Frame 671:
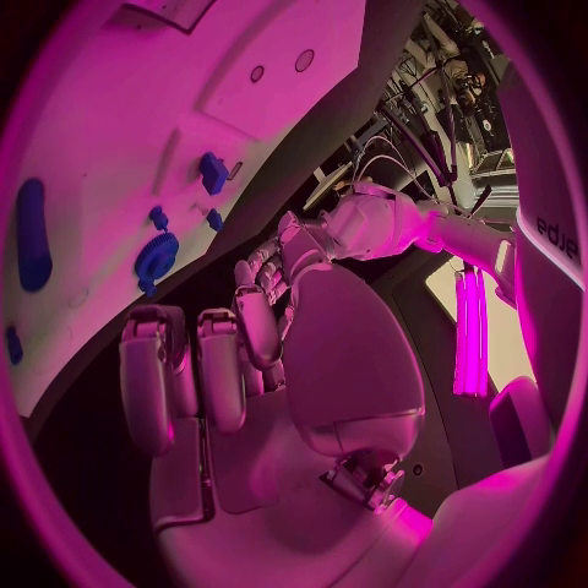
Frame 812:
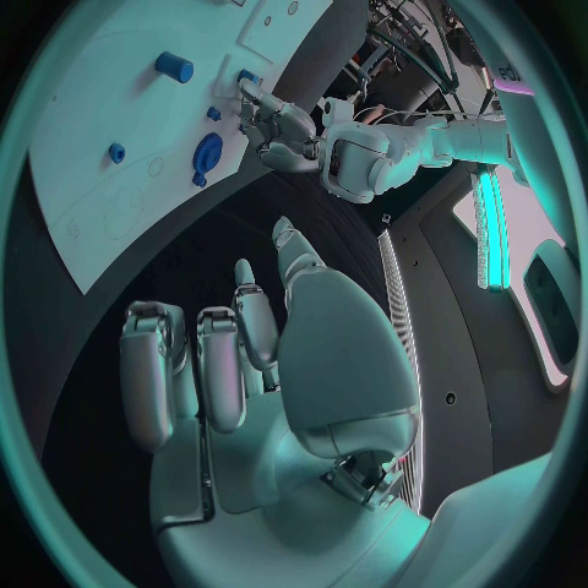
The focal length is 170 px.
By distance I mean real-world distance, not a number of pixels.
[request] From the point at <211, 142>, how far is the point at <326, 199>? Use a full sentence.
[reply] Measured point to point, the point at <211, 142> and the point at <326, 199> are 1.87 m apart.
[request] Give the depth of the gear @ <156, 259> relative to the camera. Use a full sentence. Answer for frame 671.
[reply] In camera coordinates, the gear @ <156, 259> has a depth of 0.16 m.
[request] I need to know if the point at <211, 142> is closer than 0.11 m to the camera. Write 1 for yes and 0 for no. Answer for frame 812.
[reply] 0
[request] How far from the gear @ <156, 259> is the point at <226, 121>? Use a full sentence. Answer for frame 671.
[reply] The straight-line distance between the point at <226, 121> and the gear @ <156, 259> is 0.14 m.
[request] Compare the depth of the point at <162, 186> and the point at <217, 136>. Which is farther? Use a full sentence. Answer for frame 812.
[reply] Depth comparison of the point at <162, 186> and the point at <217, 136>: the farther is the point at <217, 136>.
